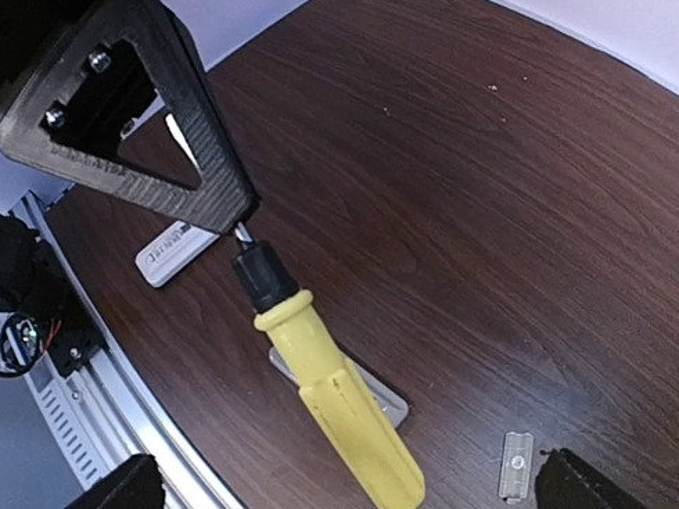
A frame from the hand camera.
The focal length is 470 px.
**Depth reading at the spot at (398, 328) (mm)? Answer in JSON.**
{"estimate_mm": 426}

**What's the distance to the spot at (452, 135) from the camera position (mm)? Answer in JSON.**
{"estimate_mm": 517}

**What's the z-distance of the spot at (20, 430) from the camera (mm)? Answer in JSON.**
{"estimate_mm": 426}

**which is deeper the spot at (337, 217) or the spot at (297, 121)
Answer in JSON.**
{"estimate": "spot at (297, 121)"}

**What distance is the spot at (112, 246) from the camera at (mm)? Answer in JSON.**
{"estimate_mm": 523}

